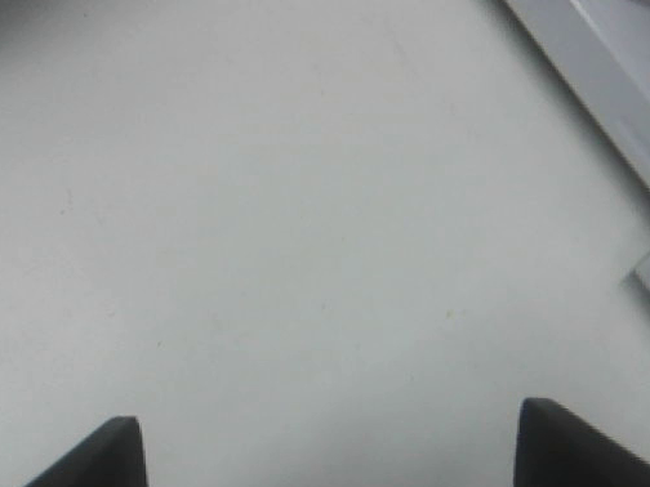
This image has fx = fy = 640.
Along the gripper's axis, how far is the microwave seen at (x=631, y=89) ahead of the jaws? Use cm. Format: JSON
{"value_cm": 14.4}
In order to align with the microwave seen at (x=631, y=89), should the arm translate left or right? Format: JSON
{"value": "right"}
